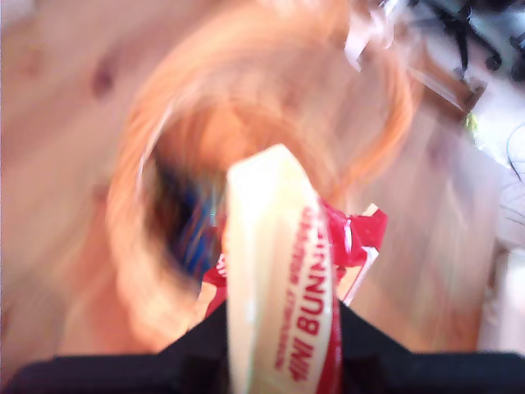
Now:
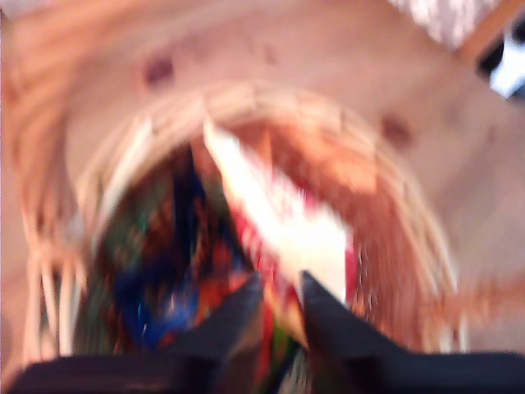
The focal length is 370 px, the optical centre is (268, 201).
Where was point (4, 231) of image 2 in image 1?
[35, 226]
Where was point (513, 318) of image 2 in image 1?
[389, 209]
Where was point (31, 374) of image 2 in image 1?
on the gripper
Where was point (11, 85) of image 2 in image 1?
out of view
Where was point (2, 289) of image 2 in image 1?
[50, 264]
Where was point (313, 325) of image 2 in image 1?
on the gripper
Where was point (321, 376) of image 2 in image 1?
on the gripper
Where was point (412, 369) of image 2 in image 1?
on the gripper
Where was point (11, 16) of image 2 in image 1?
out of view
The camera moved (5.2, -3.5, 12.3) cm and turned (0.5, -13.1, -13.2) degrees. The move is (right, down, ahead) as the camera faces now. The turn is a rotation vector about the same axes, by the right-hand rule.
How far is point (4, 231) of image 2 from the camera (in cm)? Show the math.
Same point in image 1: (35, 226)
Lens distortion: small
Without the rotation = (35, 226) rotated by (-0.5, 13.1, 13.2) degrees = (139, 187)
Shift in x = 139 - 4 = 135 px
Pixels from centre = 139 - 268 = -129 px
Depth = (focal length * move right - pixels from centre * move ahead) / shift = (370 * 5.2 - (-129) * 12.3) / 135 = (1924 - (-1586.7)) / 135 = 3510.7 / 135 = 26.0 cm
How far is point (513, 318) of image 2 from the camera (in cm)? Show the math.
Same point in image 1: (389, 209)
Lens distortion: small
Without the rotation = (389, 209) rotated by (-0.5, 13.1, 13.2) degrees = (485, 254)
Shift in y = 254 - 318 = -64 px
Pixels from centre = 254 - 201 = 53 px
Depth = (focal length * move down - pixels from centre * move ahead) / shift = (370 * (-3.5) - 53 * 12.3) / (-64) = (-1295 - 651.9) / (-64) = -1946.9 / (-64) = 30.4 cm
